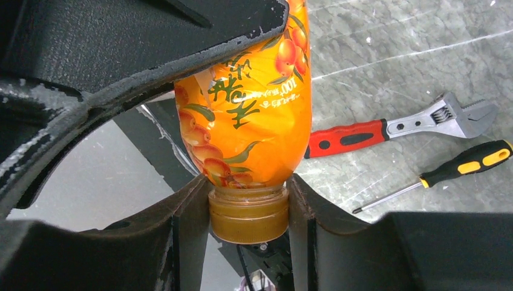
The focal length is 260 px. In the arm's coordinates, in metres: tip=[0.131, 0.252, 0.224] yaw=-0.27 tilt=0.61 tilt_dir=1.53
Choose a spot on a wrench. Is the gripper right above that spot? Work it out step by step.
Wrench: at (449, 119)
Spot straight below the gripper: (251, 177)
Error right in the image ≈ 0.200 m
Error up in the image ≈ 0.000 m
Image right, in the arm's axes = (cos(yaw), sin(yaw)) = (cos(-0.27), sin(-0.27)) = (0.964, -0.267)
Image up, in the arm's axes = (-sin(yaw), cos(yaw)) = (0.267, 0.964)
Move = error right · image right + error up · image up = 0.200 · (0.964, -0.267) + 0.000 · (0.267, 0.964) = (0.193, -0.053) m
Target = tip + move = (0.131, 0.252) + (0.193, -0.053) = (0.324, 0.199) m
Distance to move = √(0.193² + (-0.053)²) = 0.200 m
Lined up (within 0.02 m)? 0.200 ≥ 0.02, so no
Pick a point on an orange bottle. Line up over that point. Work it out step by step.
Orange bottle: at (244, 100)
Spot straight below the gripper: (251, 177)
Error right in the image ≈ 0.005 m, after correcting for the viewing angle (in raw pixels, the point is left of the landing spot)
Error up in the image ≈ 0.048 m
Image right, in the arm's axes = (cos(yaw), sin(yaw)) = (cos(-0.27), sin(-0.27)) = (0.964, -0.267)
Image up, in the arm's axes = (-sin(yaw), cos(yaw)) = (0.267, 0.964)
Move = error right · image right + error up · image up = 0.005 · (0.964, -0.267) + 0.048 · (0.267, 0.964) = (0.018, 0.045) m
Target = tip + move = (0.131, 0.252) + (0.018, 0.045) = (0.149, 0.297) m
Distance to move = √(0.018² + 0.045²) = 0.048 m
Lined up before the move (within 0.02 m)? 0.048 ≥ 0.02, so no
